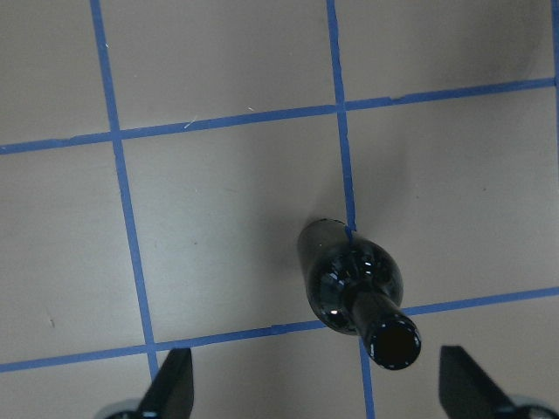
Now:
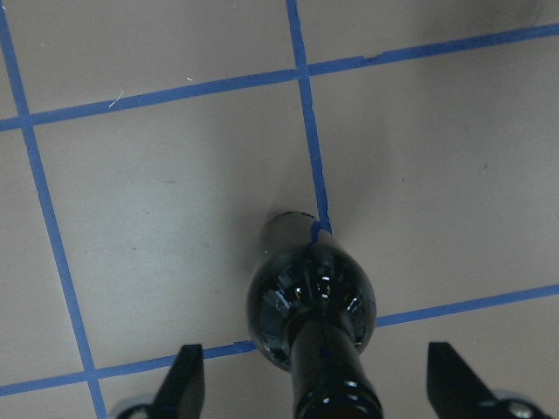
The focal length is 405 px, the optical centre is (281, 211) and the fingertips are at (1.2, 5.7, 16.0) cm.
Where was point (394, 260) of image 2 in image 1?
[410, 261]
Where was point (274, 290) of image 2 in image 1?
[329, 272]
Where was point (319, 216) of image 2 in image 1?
[348, 223]
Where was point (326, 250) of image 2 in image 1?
[366, 244]
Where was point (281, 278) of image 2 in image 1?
[334, 264]
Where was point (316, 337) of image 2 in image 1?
[368, 299]
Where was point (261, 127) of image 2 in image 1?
[305, 149]
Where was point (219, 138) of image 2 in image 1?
[271, 157]
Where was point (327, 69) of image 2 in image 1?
[361, 106]
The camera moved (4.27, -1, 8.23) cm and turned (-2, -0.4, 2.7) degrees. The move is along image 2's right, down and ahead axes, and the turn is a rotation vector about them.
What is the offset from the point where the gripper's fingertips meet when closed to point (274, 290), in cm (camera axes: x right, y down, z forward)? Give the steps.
In image 1: (329, 272)
Lens distortion: small
With the camera's turn undone = (329, 272) rotated by (2, 0.4, -2.7) degrees = (334, 255)
Disparity in x = 334 − 274 = 60 px
Pixels from centre = 334 − 281 = 53 px
Depth = (focal length × move right − pixels from centre × move ahead) / disparity = (405 × 4.27 − 53 × 8.23) / 60 = (1729.35 − 436.19) / 60 = 1293.16 / 60 = 21.6 cm
Right of the camera = (x − centre x) × depth / focal length = (274 − 281) × 21.6 / 405 = -0.4 cm
Down from the camera = (y − centre y) × depth / focal length = (290 − 211) × 21.6 / 405 = 4.2 cm
Offset = (right, down, depth) − fingertips = (-0.4, 4.2, 21.6) − (1.2, 5.7, 16.0) = (-1.6, -1.5, 5.6) cm
Between the fingers? no
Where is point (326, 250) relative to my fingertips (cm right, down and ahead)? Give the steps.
In image 1: (366, 244)
Lens distortion: small
With the camera's turn undone = (366, 244) rotated by (2, 0.4, -2.7) degrees = (370, 226)
Disparity in x = 370 − 326 = 44 px
Pixels from centre = 370 − 281 = 89 px
Depth = (focal length × move right − pixels from centre × move ahead) / disparity = (405 × 4.27 − 89 × 8.23) / 44 = (1729.35 − 732.47) / 44 = 996.88 / 44 = 22.7 cm
Right of the camera = (x − centre x) × depth / focal length = (326 − 281) × 22.7 / 405 = 2.5 cm
Down from the camera = (y − centre y) × depth / focal length = (250 − 211) × 22.7 / 405 = 2.2 cm
Offset = (right, down, depth) − fingertips = (2.5, 2.2, 22.7) − (1.2, 5.7, 16.0) = (1.3, -3.5, 6.7) cm
Between the fingers? no
